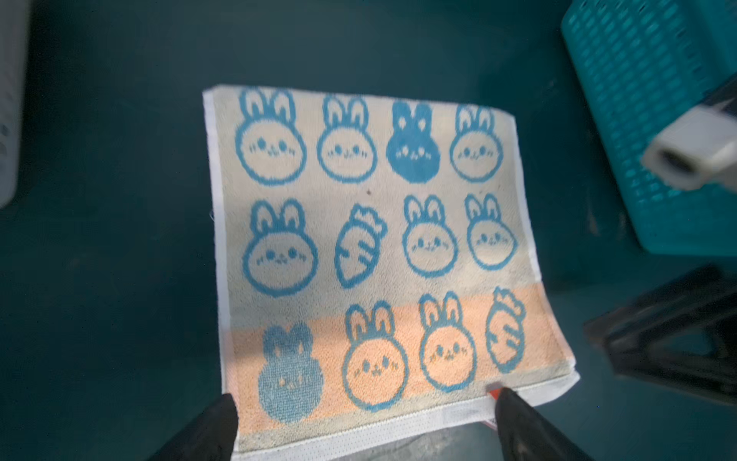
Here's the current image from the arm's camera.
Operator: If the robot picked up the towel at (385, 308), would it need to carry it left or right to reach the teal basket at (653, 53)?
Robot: Right.
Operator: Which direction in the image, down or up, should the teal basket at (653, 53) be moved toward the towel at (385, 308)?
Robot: Down.
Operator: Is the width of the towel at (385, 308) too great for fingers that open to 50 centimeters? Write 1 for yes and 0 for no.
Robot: 0
